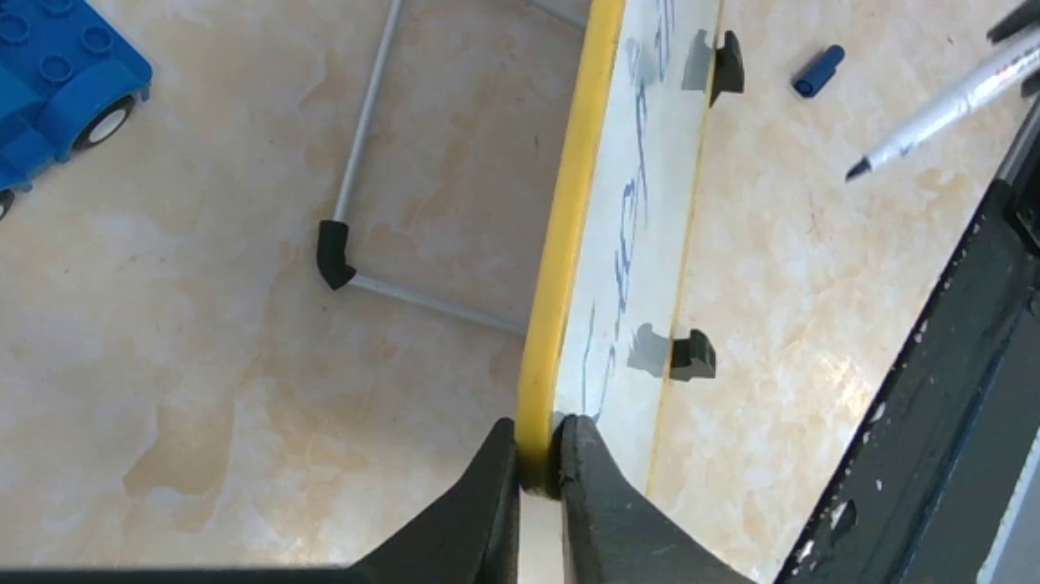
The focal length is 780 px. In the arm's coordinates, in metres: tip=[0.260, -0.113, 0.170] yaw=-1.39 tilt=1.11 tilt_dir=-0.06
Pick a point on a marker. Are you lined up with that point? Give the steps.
Marker: pixel (1021, 56)
Spot straight below the gripper: (356, 458)
Offset right in the image ~ 0.129 m
Offset up in the image ~ 0.101 m
Image right, in the arm's axes = (cos(yaw), sin(yaw)) = (cos(-1.39), sin(-1.39)) = (0.180, -0.984)
Image up, in the arm's axes = (-sin(yaw), cos(yaw)) = (0.984, 0.180)
Move = offset right * image right + offset up * image up = 0.129 * (0.180, -0.984) + 0.101 * (0.984, 0.180) = (0.123, -0.109) m
Target = tip + move = (0.260, -0.113) + (0.123, -0.109) = (0.383, -0.222) m
Length of the move = sqrt(0.123**2 + (-0.109)**2) = 0.164 m
Lined up (within 0.02 m)? 0.164 >= 0.02, so no
